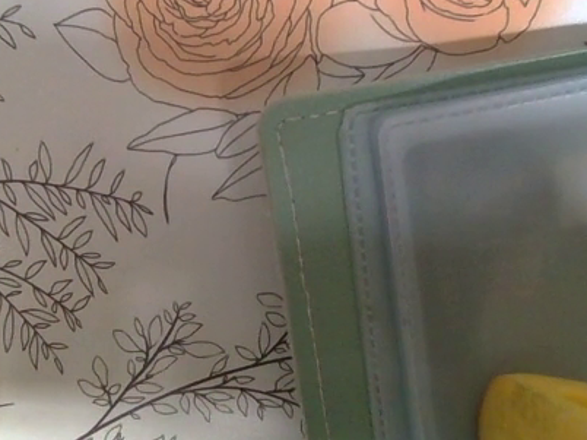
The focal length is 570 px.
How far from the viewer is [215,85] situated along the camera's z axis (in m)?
0.10

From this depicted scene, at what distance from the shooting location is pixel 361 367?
0.10m

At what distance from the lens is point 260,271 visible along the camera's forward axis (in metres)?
0.10

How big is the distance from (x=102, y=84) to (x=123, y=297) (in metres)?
0.04

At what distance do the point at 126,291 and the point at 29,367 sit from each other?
24 mm

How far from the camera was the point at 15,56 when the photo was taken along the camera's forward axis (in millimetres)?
96

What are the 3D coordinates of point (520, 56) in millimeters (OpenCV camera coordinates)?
(37, -27, 97)

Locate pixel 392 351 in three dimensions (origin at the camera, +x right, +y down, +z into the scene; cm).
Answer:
(1.6, 2.1, 9.6)

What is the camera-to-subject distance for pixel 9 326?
10.3 centimetres

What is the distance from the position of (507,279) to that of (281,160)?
4.1 centimetres

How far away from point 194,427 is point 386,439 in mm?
35

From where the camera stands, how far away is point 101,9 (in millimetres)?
94

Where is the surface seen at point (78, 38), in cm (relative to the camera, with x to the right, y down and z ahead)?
(-3.8, -3.2, 9.5)

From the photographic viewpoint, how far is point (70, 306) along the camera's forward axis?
0.337ft

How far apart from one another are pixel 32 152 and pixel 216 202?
0.114 ft

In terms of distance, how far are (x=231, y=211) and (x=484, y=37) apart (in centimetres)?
5.2

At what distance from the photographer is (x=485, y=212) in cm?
9.2

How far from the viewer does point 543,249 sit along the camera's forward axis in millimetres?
94
